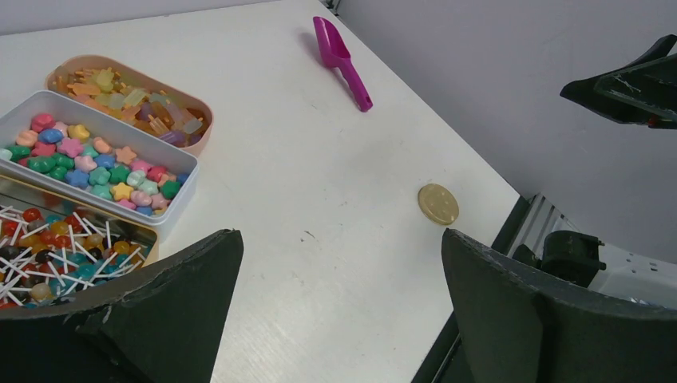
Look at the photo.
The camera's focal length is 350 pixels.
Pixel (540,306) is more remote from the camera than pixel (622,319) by 2.1 cm.
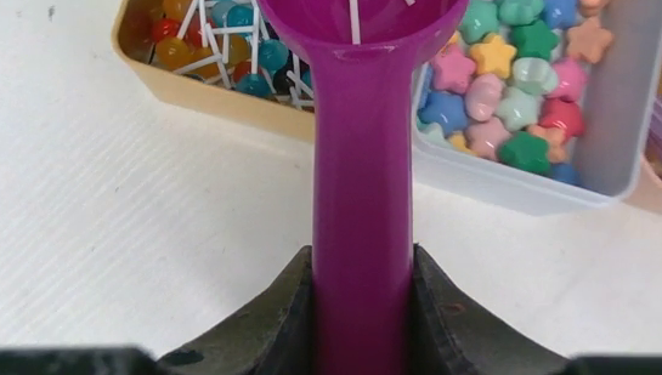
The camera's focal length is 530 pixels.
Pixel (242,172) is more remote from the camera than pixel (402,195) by 13.4 cm.
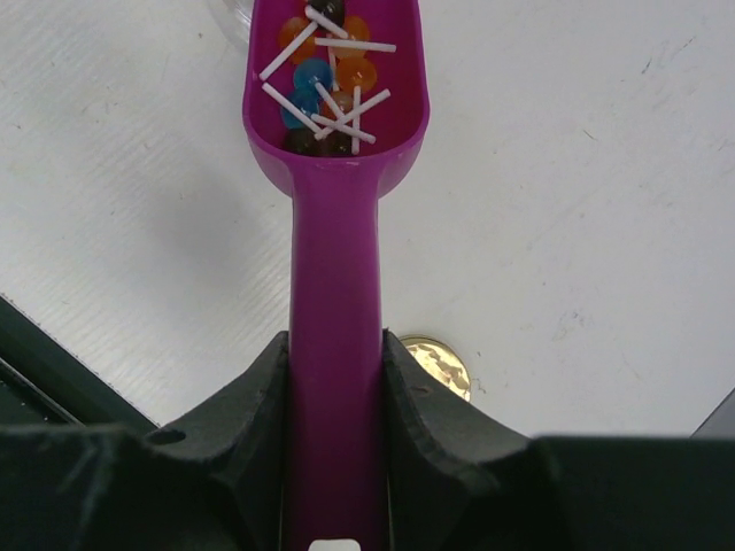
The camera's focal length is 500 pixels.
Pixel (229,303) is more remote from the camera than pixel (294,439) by 18.5 cm.
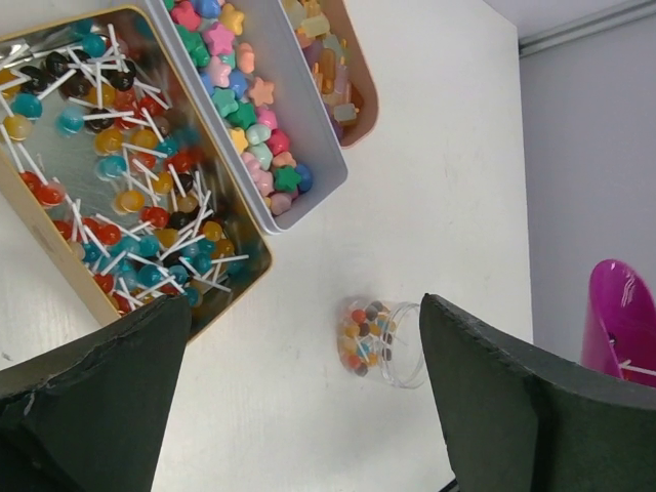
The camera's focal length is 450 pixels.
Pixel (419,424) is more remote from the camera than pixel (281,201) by 17.7 cm.
